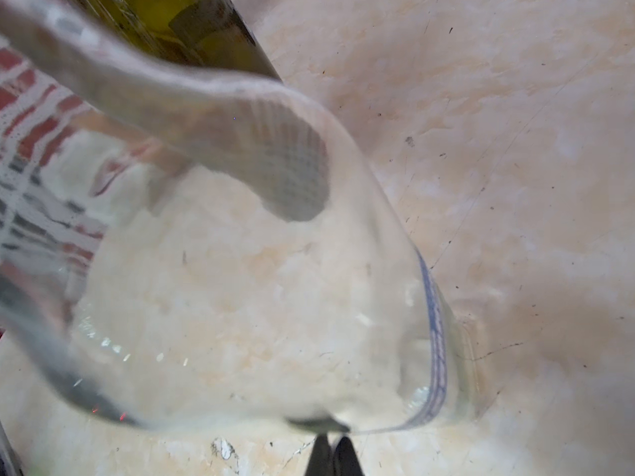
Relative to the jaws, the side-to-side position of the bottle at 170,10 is 3.1 inches to the left.
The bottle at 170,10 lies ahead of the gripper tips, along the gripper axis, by 5.5 inches.
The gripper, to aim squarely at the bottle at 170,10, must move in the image up.
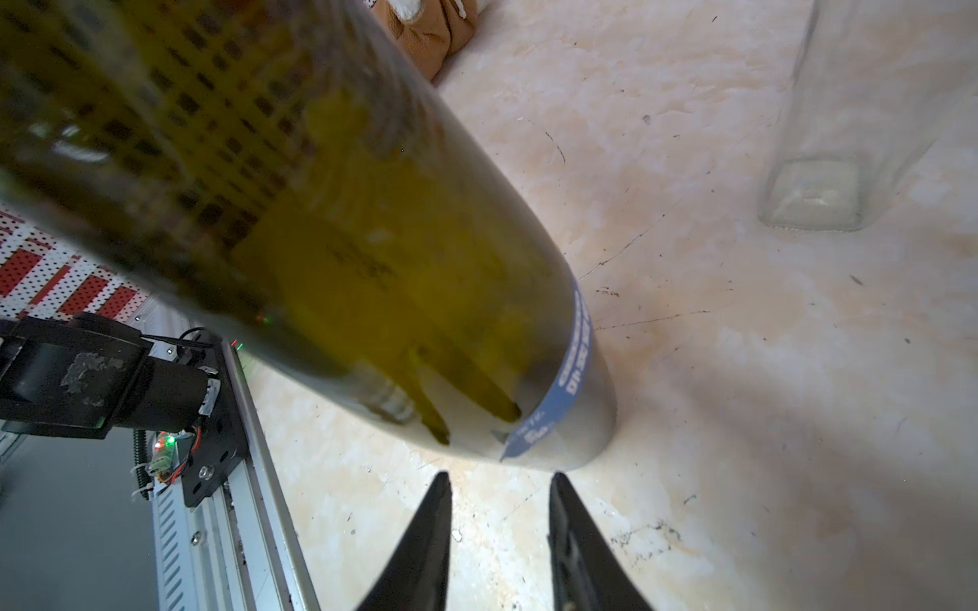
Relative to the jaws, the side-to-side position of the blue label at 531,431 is 0.4 inches to the right.
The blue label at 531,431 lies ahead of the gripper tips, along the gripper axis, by 0.4 inches.
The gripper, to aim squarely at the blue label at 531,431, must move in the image up.
